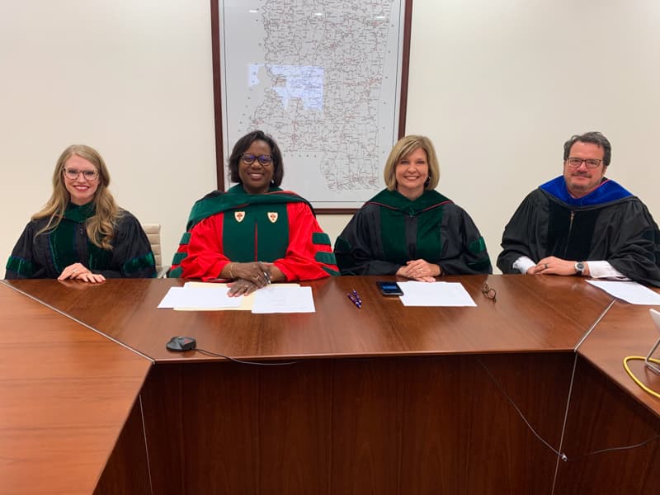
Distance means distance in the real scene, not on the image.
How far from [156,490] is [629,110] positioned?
400 cm

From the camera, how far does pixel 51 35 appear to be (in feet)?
9.30

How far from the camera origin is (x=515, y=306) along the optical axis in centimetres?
166

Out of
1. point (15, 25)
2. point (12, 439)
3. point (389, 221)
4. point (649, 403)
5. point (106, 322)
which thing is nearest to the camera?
point (12, 439)

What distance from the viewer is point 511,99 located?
10.6 ft

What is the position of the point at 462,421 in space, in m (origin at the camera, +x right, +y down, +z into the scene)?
(0.48, 0.63, 1.53)

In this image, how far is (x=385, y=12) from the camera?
2967 mm

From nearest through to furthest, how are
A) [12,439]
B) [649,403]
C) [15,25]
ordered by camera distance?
[12,439]
[649,403]
[15,25]

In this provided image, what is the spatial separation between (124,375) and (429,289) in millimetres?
1225

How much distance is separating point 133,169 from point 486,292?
2.57 meters

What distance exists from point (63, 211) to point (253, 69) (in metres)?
1.59

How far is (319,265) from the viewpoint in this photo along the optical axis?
2047mm

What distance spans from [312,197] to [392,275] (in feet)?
4.34

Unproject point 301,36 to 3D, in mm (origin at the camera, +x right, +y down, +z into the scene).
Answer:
(-200, -1478, 2963)

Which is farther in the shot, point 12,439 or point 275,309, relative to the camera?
point 275,309

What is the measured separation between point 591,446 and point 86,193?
241 cm

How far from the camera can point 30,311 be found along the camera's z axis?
5.01ft

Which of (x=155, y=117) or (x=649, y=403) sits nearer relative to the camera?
(x=649, y=403)

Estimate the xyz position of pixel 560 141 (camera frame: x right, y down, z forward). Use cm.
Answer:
(182, -84, 334)

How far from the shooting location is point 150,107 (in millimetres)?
2980

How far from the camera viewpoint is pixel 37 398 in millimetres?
997

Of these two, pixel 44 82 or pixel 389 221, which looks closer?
pixel 389 221

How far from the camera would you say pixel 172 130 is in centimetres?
302
